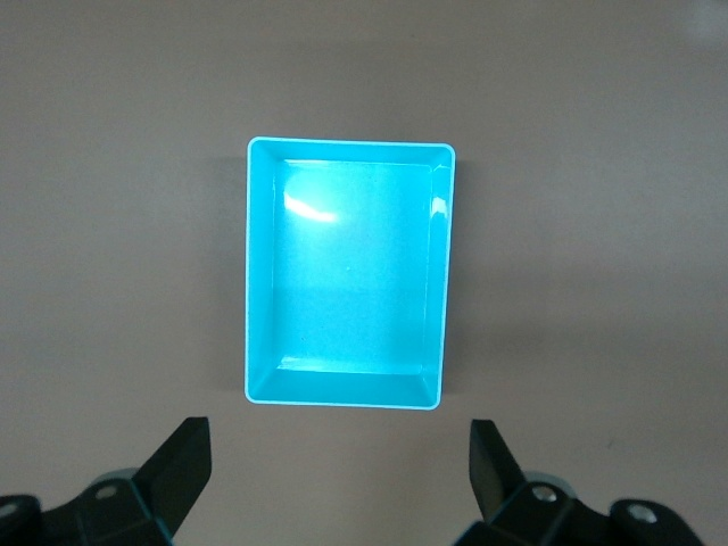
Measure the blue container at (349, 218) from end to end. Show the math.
Real size ≈ 32.4 cm
Edges: (342, 404), (352, 141)
Apparent size = √((352 − 342)² + (404 − 141)²) = 263 px
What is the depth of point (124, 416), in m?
0.644
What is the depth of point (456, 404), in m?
0.644
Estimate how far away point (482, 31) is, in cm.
59.0
